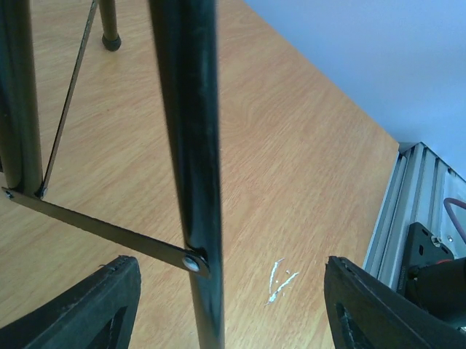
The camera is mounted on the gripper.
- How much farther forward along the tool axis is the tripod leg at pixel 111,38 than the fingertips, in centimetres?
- 26.2 cm
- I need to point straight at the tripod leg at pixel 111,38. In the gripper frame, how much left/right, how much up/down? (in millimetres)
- Left by 133 mm, up by 69 mm
